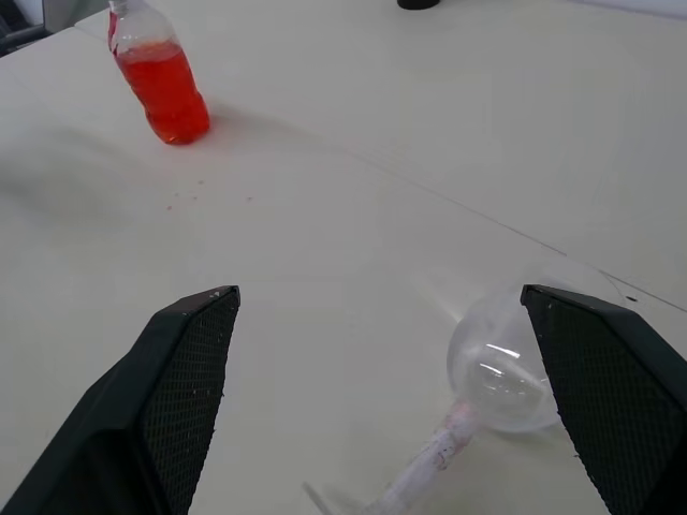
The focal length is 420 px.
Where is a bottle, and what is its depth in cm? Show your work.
Position in the image: (151, 59)
Edge pixels: (129, 82), (183, 54)
Size in the image = sqrt((183 - 129)^2 + (82 - 54)^2) = 61 px
Actual size: about 5.6 cm
Distance = focal length * actual size / size in the image = 420 * 5.6 / 61 = 38.6 cm
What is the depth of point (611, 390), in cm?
7.1
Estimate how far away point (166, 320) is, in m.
0.075
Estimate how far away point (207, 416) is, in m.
0.079
